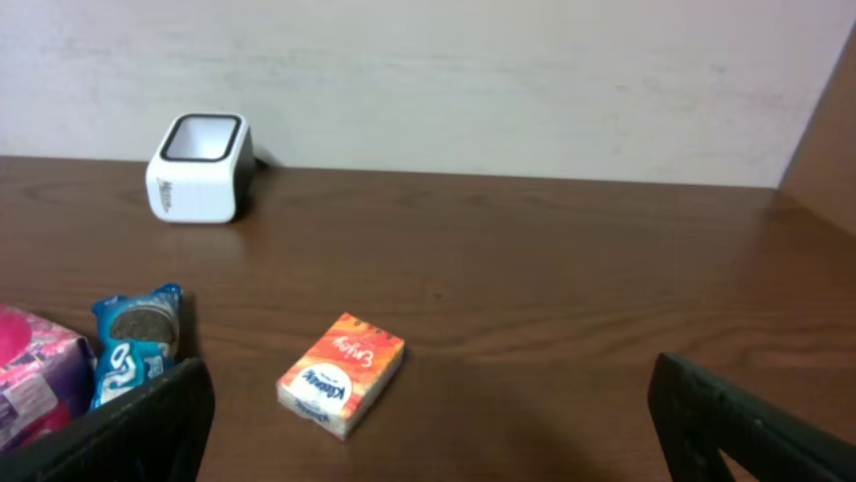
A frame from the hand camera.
Before I do anything, I need to know how wide the orange box is. Give it in centimeters. -> 7.3
what is distance of the scanner to the camera
Give it in centimeters. -> 42.7
How far does the orange box at (340, 372) sit from the scanner at (201, 169) (centimeters)? -> 27.7
